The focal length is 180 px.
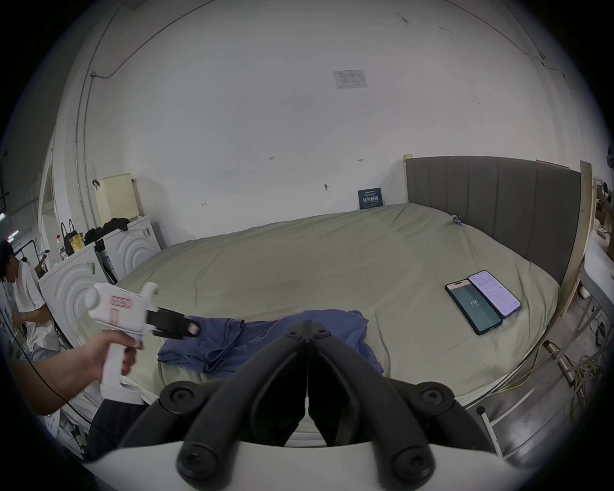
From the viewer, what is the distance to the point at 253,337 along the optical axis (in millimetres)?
337

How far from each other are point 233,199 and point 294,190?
47.7 cm

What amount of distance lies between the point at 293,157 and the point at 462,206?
3.478ft

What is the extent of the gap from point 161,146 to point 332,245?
1.71 m

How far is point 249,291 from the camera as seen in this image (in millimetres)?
516

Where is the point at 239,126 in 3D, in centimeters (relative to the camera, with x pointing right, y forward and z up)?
(-49.1, 107.7, 86.8)

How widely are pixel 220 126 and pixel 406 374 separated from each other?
1.61m

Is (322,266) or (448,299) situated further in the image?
(322,266)

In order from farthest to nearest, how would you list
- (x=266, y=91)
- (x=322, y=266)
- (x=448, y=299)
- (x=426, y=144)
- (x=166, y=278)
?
(x=426, y=144) → (x=266, y=91) → (x=166, y=278) → (x=322, y=266) → (x=448, y=299)

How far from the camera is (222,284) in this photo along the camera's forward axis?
0.58 meters

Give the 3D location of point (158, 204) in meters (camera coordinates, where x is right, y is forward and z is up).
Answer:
(-1.409, 1.313, 0.396)

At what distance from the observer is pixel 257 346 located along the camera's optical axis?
305 mm

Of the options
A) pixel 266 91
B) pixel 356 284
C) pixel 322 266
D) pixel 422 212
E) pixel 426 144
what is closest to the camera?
pixel 356 284

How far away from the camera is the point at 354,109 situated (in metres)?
1.01

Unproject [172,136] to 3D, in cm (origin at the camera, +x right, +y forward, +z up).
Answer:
(-114.6, 108.0, 93.2)

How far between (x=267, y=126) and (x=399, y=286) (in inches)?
49.75

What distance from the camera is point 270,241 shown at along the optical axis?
2.942ft

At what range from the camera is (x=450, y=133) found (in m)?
0.98

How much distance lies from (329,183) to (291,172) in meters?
0.28

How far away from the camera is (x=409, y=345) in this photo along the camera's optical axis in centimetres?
26.1

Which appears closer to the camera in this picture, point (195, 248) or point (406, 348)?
point (406, 348)

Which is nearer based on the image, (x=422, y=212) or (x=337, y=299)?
(x=337, y=299)

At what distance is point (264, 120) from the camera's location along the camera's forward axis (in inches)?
41.84
